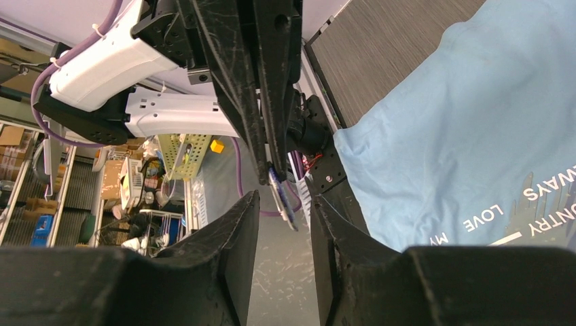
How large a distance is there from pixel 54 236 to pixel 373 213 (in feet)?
12.95

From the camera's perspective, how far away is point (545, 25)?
331 millimetres

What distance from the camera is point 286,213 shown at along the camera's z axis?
0.529ft

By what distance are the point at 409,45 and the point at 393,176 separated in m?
0.21

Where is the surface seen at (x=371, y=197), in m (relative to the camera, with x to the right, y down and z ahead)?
(0.122, 0.050, 0.439)

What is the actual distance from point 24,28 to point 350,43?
0.63m

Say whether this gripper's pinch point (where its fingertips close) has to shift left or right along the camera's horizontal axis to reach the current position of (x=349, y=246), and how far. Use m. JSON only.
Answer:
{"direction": "right", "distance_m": 0.019}

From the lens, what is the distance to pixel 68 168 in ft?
11.90

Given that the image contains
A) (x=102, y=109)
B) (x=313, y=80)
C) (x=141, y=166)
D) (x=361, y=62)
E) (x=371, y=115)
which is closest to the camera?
(x=102, y=109)

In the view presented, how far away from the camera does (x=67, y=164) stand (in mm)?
3643

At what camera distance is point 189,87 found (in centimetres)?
73.5

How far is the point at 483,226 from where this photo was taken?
32.9cm

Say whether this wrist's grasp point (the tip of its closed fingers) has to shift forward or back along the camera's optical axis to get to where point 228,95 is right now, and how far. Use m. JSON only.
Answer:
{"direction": "forward", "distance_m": 0.025}

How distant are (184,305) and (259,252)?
1.921 feet

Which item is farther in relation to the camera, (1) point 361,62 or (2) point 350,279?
(1) point 361,62

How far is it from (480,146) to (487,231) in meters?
0.10

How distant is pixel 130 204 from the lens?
2487 millimetres

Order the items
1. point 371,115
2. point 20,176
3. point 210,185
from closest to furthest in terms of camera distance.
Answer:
point 371,115 → point 210,185 → point 20,176

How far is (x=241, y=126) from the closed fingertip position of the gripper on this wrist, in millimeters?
62

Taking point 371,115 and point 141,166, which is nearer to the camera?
point 371,115

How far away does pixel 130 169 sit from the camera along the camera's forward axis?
105.50 inches

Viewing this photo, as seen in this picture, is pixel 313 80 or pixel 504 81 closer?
pixel 504 81

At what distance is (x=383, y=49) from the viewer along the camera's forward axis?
1.637 ft

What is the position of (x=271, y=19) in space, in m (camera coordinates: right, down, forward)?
(-0.009, -0.073, 0.147)

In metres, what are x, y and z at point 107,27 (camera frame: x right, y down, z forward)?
(-0.193, -0.145, 0.308)

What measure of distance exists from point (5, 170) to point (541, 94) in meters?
4.43

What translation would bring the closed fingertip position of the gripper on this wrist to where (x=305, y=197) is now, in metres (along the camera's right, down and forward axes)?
(0.032, 0.046, 0.402)
